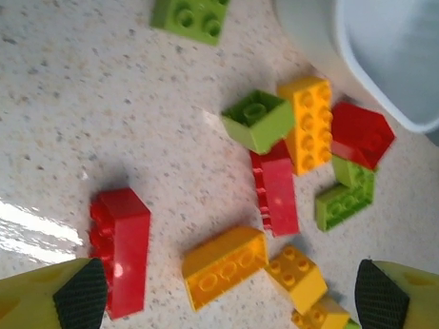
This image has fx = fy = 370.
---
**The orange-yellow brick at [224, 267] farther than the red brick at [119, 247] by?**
6.2 cm

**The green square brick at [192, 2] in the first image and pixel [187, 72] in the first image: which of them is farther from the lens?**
pixel [187, 72] in the first image

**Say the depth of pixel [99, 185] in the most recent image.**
20.5 cm

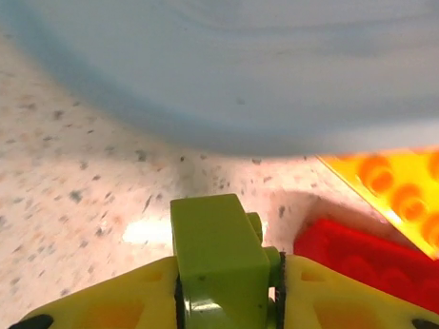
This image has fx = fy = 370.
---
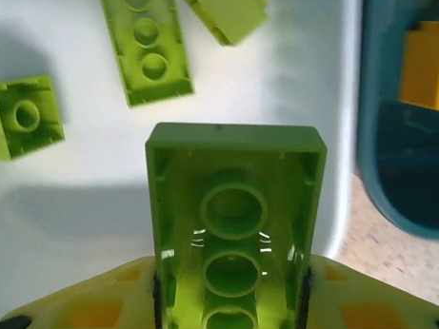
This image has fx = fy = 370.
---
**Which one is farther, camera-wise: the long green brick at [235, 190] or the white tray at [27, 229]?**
the white tray

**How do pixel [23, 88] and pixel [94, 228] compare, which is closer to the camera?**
pixel [23, 88]

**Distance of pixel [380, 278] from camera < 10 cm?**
no

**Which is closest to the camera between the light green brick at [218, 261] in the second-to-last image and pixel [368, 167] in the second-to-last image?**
the light green brick at [218, 261] in the second-to-last image

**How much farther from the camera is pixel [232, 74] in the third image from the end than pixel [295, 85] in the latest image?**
4.7 cm

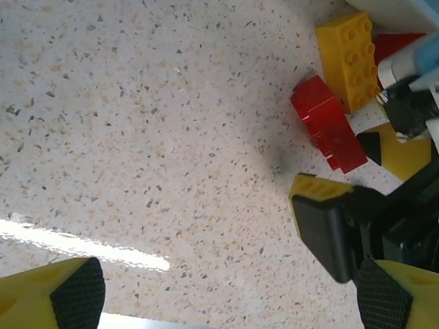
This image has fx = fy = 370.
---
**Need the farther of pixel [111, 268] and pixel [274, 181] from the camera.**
pixel [274, 181]

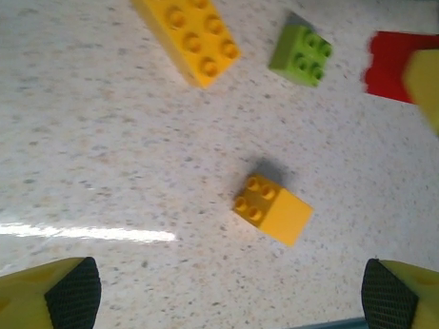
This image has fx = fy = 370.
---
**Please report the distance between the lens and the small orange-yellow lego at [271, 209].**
24.1 cm

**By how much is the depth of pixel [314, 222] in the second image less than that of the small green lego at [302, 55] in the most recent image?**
9.4 cm

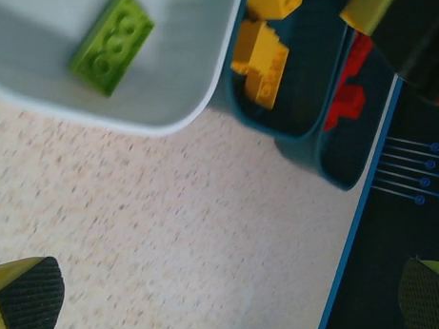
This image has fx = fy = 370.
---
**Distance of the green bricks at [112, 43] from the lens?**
24.2 cm

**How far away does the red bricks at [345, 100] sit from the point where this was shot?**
48.3 cm

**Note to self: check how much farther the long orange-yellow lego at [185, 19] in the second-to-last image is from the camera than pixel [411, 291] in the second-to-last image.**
11.3 cm

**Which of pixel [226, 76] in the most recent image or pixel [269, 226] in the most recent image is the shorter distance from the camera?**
pixel [226, 76] in the most recent image

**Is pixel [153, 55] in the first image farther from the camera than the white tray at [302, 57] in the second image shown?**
yes

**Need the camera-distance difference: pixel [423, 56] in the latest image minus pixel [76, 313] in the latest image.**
-7.1 cm

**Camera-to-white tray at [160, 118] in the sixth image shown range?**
23.7 cm

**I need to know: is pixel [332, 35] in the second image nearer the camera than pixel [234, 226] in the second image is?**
no

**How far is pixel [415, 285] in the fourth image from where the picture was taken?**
7.5 cm

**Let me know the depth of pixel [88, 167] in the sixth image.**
26.5 cm

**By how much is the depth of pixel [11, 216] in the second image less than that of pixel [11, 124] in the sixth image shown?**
9.0 cm

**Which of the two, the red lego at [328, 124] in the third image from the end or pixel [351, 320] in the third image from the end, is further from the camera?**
pixel [351, 320] in the third image from the end

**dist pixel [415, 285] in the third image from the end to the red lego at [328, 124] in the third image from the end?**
16.6 cm

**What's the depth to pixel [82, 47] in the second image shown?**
11.0 cm

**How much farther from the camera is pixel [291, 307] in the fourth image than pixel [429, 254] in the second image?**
18.4 cm

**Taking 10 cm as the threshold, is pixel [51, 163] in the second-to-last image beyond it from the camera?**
yes

